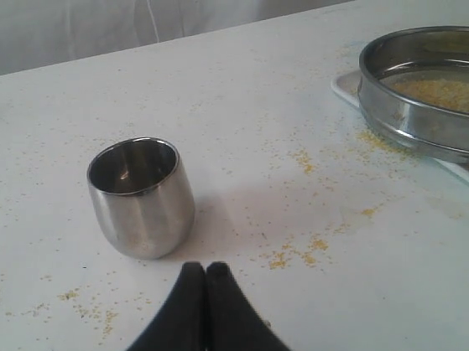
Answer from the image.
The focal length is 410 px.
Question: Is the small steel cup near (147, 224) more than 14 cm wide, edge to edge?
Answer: No

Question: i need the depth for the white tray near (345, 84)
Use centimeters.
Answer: 49.2 cm

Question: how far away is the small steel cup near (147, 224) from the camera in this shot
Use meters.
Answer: 0.282 m

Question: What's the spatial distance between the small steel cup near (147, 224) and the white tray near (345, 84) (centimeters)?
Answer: 32.9 cm

